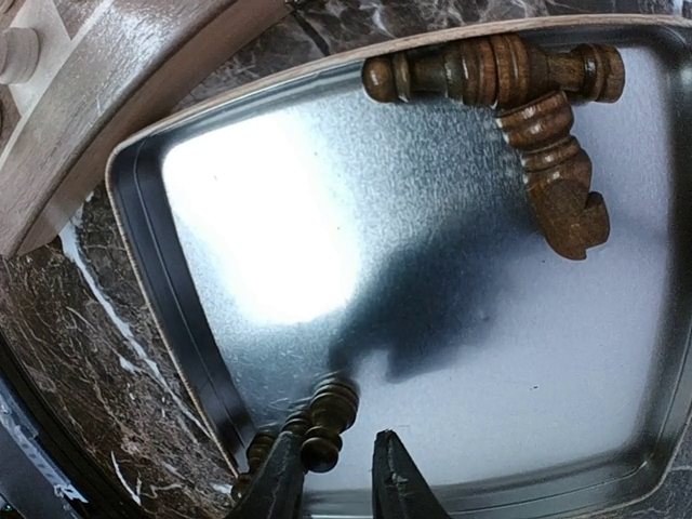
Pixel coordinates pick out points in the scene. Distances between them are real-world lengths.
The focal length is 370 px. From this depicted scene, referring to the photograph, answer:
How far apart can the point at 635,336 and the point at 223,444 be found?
14.4 cm

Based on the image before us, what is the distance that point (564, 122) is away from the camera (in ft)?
0.20

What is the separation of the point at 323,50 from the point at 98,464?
0.832ft

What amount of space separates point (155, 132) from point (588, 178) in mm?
103

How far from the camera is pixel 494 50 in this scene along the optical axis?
0.198 ft

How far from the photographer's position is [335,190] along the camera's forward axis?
0.09 m

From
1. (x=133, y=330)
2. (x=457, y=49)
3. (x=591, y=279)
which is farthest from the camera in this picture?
(x=133, y=330)

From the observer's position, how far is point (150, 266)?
0.10 metres

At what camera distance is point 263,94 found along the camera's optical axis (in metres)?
0.09

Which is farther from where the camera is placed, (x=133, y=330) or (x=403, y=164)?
(x=133, y=330)

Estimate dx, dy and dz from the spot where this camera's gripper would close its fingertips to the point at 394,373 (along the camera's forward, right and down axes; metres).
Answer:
(0.014, 0.017, -0.018)

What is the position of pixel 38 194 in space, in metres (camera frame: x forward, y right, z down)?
(0.084, -0.088, -0.020)

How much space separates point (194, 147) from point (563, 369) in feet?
0.42

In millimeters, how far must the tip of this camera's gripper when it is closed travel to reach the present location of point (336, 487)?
58

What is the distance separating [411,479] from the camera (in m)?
0.07

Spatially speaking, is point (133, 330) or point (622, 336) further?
point (133, 330)

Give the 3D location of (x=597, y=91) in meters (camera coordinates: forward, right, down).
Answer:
(0.060, 0.056, -0.036)

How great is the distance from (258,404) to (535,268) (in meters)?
0.10

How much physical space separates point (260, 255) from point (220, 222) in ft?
0.05

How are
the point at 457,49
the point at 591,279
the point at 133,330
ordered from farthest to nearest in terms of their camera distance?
1. the point at 133,330
2. the point at 591,279
3. the point at 457,49

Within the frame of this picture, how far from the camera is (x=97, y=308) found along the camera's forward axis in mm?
126

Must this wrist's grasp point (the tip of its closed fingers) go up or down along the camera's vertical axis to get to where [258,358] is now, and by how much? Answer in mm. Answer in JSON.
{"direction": "up", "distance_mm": 20}

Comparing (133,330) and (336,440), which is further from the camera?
(133,330)

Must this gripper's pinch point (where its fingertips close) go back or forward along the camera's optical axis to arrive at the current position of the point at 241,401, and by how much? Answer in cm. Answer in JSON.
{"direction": "forward", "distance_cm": 3.2}

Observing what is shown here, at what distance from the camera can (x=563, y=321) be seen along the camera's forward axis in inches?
3.63

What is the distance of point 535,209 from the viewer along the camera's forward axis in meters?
0.08

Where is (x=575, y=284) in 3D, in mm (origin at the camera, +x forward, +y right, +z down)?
(88, 66, 7)
